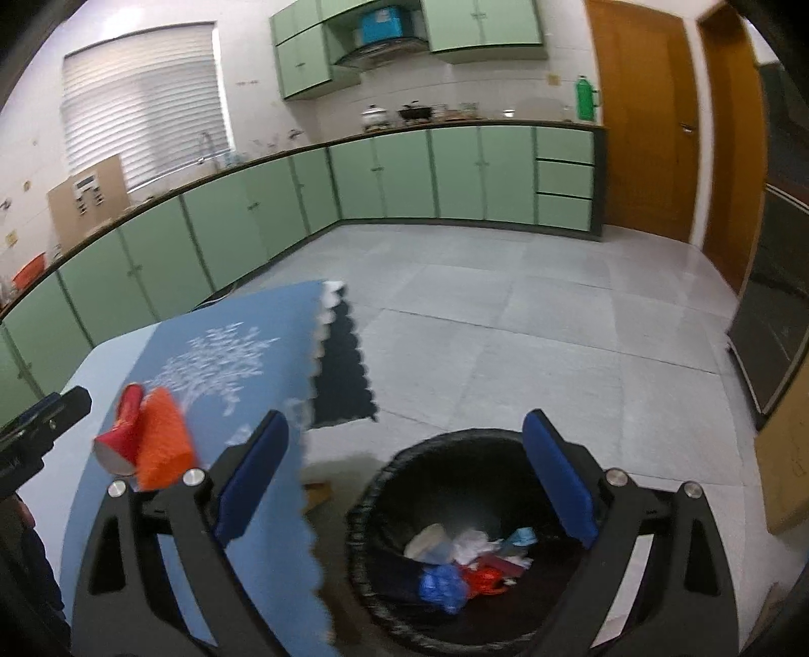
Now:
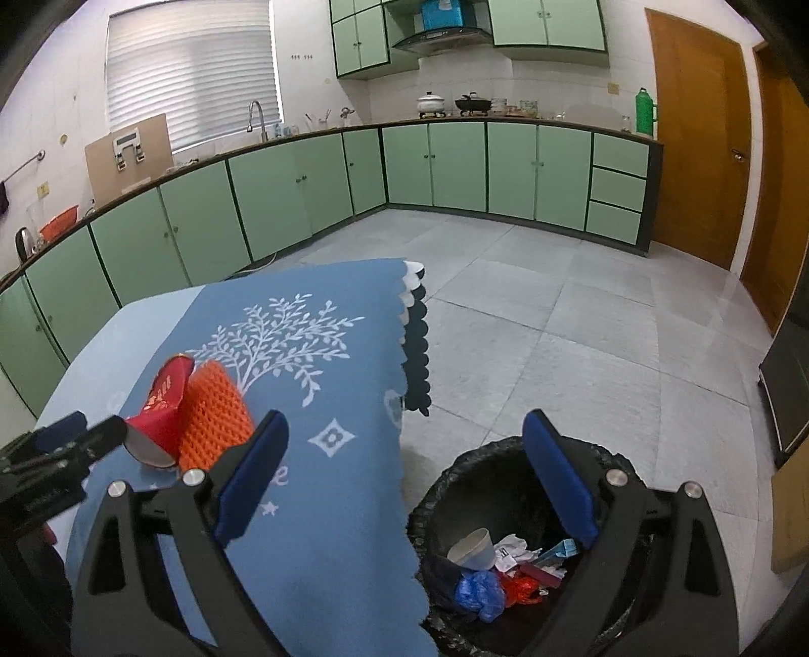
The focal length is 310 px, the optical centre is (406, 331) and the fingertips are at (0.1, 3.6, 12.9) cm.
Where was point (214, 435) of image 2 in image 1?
[163, 447]
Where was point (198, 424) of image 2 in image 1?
[151, 438]
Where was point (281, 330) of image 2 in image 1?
[215, 356]
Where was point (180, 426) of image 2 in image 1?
[137, 441]
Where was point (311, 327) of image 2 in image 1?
[238, 351]
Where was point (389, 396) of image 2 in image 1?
[291, 403]
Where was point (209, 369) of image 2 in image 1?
[157, 393]
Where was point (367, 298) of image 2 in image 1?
[285, 320]
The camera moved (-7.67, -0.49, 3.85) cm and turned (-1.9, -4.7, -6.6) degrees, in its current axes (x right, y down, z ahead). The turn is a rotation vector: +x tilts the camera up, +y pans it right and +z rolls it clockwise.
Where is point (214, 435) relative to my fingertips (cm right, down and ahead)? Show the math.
Same point in image 1: (163, 447)
Lens distortion: too large to triangulate
Depth ≈ 17.6 cm
Right of the camera ≈ -13.3 cm
Down from the camera ≈ 7.3 cm
Offset = (right, down, depth) − fingertips = (-13.3, 7.3, 17.6) − (0.1, 3.6, 12.9) = (-13.4, 3.7, 4.7) cm
Would the fingertips close on that exact spot? no
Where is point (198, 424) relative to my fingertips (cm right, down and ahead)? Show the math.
Same point in image 1: (151, 438)
Lens distortion: too large to triangulate
Depth ≈ 18.6 cm
Right of the camera ≈ -15.5 cm
Down from the camera ≈ 7.0 cm
Offset = (right, down, depth) − fingertips = (-15.5, 7.0, 18.6) − (0.1, 3.6, 12.9) = (-15.6, 3.4, 5.7) cm
Would the fingertips close on that exact spot? no
